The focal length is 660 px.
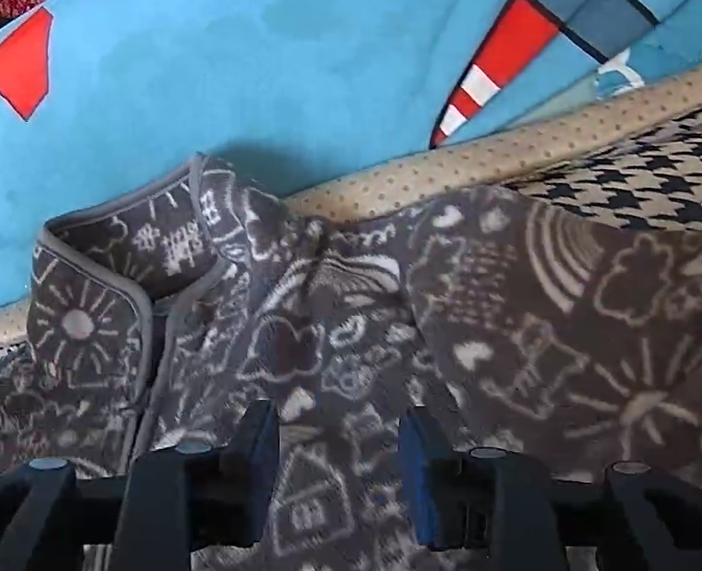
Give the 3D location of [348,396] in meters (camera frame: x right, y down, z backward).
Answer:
(-0.001, 0.040, -0.236)

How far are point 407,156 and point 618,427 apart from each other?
0.193 meters

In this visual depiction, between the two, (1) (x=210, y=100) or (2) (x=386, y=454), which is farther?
(1) (x=210, y=100)

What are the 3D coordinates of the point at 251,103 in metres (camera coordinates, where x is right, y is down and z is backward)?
(-0.053, -0.096, -0.338)

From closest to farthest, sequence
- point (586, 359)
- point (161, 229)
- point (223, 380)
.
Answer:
point (586, 359)
point (223, 380)
point (161, 229)

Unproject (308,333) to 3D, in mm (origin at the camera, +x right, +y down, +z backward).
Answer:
(-17, 19, -263)

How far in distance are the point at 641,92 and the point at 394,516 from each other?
23.5 centimetres

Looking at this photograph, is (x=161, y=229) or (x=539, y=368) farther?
(x=161, y=229)

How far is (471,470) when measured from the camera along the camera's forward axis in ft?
0.315

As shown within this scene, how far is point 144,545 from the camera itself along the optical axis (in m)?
0.068

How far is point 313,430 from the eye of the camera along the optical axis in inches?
9.19

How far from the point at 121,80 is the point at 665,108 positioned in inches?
11.32

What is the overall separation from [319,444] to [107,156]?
226 mm

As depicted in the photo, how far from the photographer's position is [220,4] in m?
0.318

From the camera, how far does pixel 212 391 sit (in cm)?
26.8

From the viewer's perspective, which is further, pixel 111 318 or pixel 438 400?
pixel 111 318

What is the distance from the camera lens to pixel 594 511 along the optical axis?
83 millimetres

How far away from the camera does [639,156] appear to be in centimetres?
29.1

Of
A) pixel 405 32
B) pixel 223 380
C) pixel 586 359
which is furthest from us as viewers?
pixel 405 32

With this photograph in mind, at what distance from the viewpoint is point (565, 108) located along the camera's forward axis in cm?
31.4

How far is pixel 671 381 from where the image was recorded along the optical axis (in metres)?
0.188

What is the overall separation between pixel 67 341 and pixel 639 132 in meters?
0.301

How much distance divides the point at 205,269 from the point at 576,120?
7.98 inches
